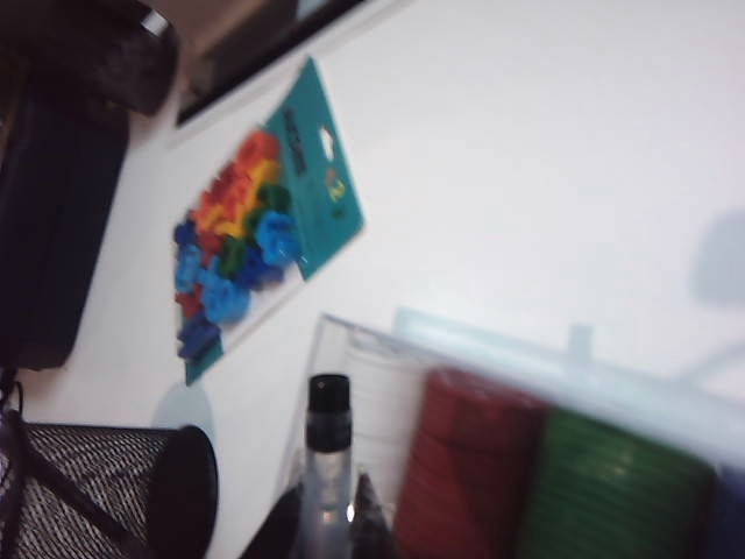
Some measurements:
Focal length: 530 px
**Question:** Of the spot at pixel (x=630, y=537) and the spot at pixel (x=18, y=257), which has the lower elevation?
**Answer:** The spot at pixel (x=630, y=537).

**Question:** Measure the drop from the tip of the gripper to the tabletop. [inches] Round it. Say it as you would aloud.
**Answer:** Four inches.

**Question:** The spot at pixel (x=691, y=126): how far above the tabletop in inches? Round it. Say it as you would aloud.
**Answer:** Zero inches.

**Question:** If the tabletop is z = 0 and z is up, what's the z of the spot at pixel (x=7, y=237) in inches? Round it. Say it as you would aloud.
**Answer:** Three inches.

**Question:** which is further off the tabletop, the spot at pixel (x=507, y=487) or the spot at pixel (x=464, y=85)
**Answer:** The spot at pixel (x=507, y=487).

